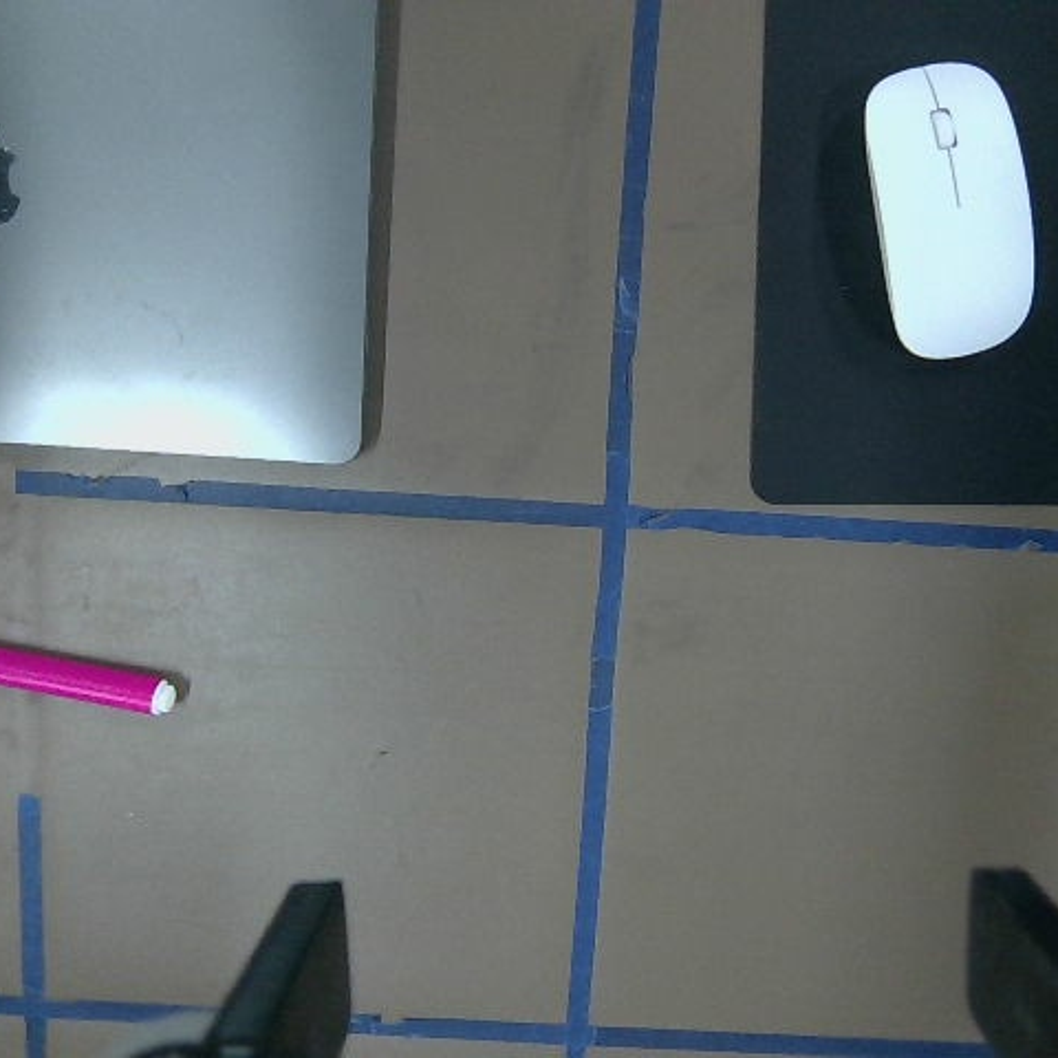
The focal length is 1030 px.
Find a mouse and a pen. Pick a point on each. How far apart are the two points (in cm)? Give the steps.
Mouse: pixel (948, 208), depth ~ 39.2 cm
Pen: pixel (29, 662), depth ~ 42.9 cm
Difference across the image ~ 41.2 cm
Depth difference = 42.9 - 39.2 = 3.7 cm
Distance = sqrt(difference across the image**2 + depth difference**2) = sqrt(41.2**2 + 3.7**2) = 41.4 cm
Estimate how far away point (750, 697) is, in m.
0.445
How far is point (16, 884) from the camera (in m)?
0.454
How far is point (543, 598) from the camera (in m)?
0.437
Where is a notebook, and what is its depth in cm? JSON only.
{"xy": [131, 221], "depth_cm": 40.5}
